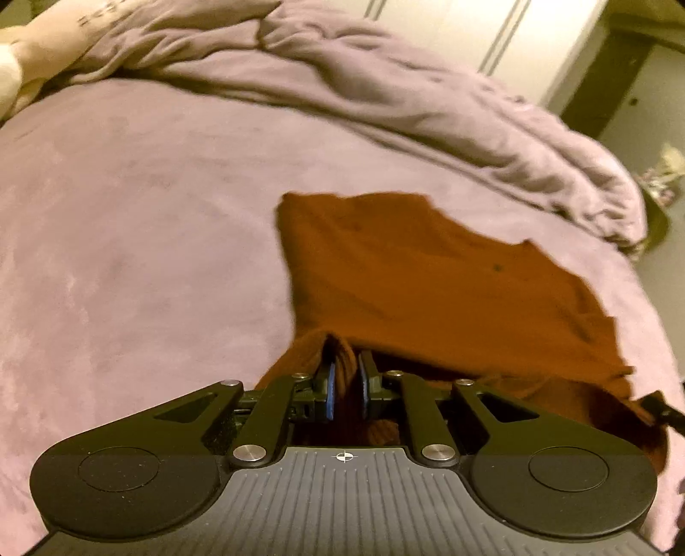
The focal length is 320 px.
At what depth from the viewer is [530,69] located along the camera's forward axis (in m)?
1.445

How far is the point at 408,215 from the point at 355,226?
69 mm

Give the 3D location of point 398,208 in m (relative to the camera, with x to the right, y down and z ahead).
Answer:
(0.060, -0.080, 0.340)

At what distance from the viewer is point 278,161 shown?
349 millimetres

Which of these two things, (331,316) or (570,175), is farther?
(570,175)

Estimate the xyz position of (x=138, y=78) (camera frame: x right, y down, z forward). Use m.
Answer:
(-0.380, -0.377, 0.408)

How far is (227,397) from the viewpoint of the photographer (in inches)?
3.31

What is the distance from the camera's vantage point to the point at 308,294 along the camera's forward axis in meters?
0.229

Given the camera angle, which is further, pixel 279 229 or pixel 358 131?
pixel 358 131

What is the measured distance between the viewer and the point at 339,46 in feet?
1.486

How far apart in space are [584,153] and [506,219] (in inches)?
17.05

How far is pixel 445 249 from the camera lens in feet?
1.073

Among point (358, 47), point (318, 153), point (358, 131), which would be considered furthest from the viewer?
point (358, 47)

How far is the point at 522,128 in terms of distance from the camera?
572 millimetres

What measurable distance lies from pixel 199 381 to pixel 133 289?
8.7cm

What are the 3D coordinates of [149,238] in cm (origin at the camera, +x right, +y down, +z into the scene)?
(-16.0, -3.6, 22.6)

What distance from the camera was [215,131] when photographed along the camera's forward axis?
1.173ft

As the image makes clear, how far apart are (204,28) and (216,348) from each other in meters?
0.582

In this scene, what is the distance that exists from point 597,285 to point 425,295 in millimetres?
418

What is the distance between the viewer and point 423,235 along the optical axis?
0.329 m

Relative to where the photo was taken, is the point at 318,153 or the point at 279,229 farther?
the point at 318,153

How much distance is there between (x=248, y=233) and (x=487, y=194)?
402mm

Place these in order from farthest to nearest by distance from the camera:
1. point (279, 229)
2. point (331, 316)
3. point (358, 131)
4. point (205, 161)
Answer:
1. point (358, 131)
2. point (205, 161)
3. point (279, 229)
4. point (331, 316)
